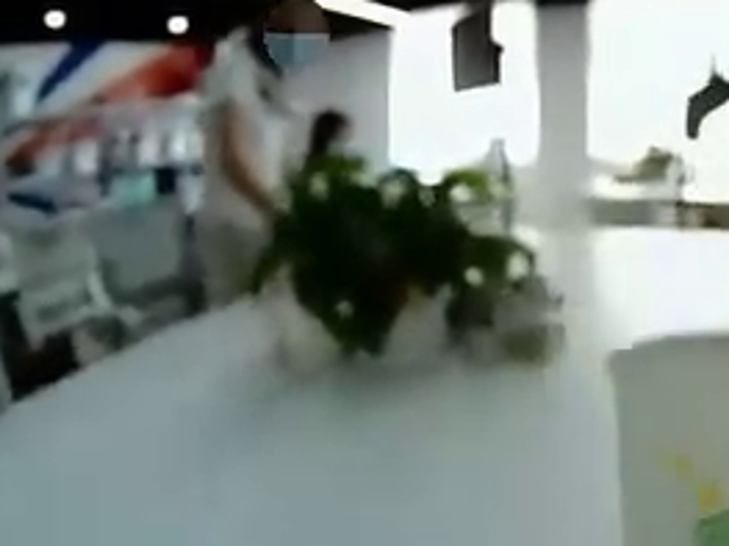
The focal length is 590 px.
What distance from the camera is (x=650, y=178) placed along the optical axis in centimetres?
364.2

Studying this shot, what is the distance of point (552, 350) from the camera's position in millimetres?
817

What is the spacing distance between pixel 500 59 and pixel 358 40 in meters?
4.335

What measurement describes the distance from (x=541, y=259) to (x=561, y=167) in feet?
12.909

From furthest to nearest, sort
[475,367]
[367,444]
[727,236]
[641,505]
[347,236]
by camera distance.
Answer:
[727,236], [475,367], [347,236], [367,444], [641,505]

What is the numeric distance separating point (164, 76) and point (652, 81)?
4.546 m

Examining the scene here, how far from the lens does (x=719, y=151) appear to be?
398.6 cm

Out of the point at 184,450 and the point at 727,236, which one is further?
the point at 727,236

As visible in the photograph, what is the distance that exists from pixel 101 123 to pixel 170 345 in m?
4.576

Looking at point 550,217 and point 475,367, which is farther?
point 550,217

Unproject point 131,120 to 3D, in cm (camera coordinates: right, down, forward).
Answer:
(-226.9, -139.8, 513.4)

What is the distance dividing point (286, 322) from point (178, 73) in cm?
533.0

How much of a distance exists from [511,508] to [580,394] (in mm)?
251

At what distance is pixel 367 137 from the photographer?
6066mm

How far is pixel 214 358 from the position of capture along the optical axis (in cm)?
99.4

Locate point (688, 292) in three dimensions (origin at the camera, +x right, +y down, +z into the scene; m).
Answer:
(0.639, 0.033, 1.047)

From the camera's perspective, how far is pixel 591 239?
168.9 cm

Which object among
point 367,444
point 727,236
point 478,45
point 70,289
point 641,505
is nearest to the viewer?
point 641,505

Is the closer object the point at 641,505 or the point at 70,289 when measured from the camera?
the point at 641,505

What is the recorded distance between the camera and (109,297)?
264.6 centimetres

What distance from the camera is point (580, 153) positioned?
497.0 centimetres

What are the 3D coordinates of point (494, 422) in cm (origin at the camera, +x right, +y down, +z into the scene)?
(14.3, 16.8, 63.9)

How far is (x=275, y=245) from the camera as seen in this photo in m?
0.816
